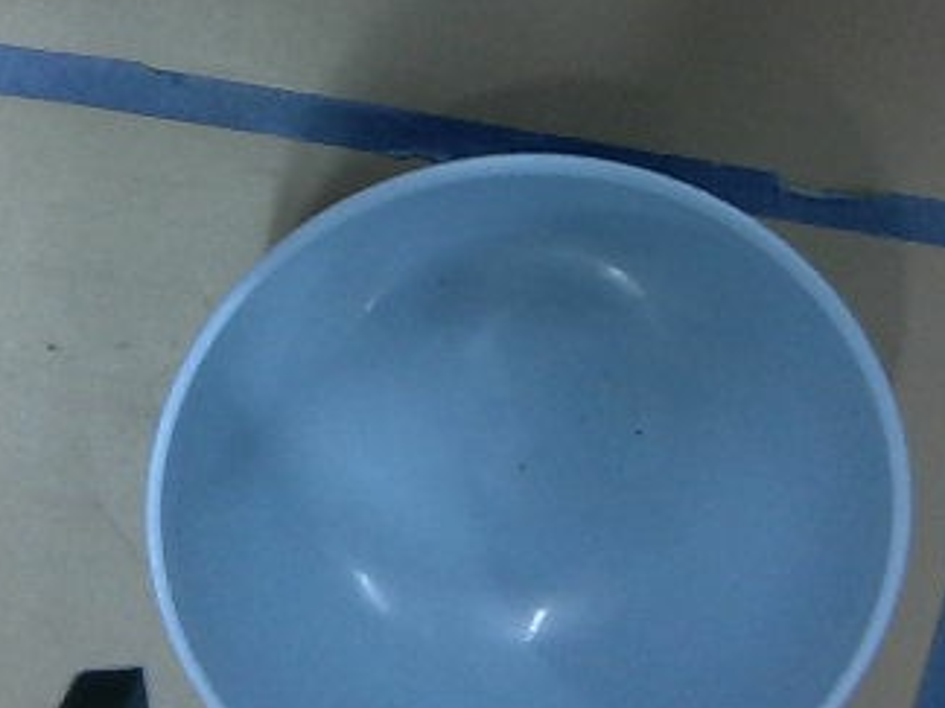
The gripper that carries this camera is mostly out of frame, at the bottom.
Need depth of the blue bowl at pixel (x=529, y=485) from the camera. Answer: 29.3 cm
